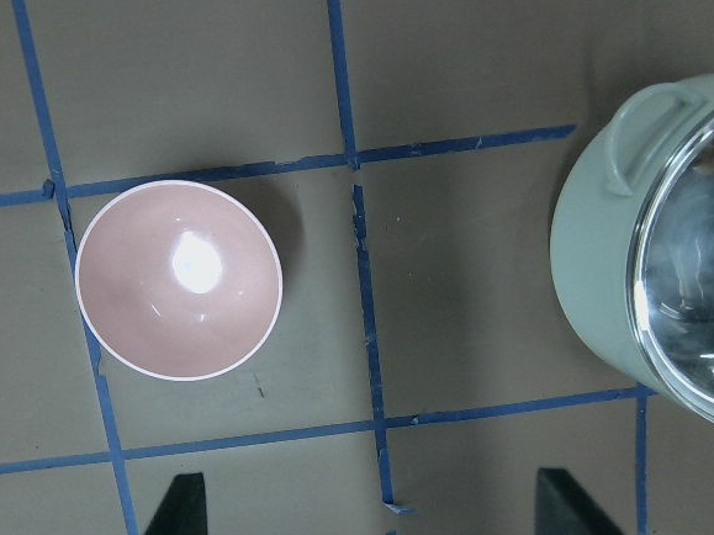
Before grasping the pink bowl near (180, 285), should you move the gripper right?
no
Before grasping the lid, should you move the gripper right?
yes
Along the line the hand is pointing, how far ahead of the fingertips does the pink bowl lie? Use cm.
31.7 centimeters
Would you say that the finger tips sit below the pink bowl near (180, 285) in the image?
yes
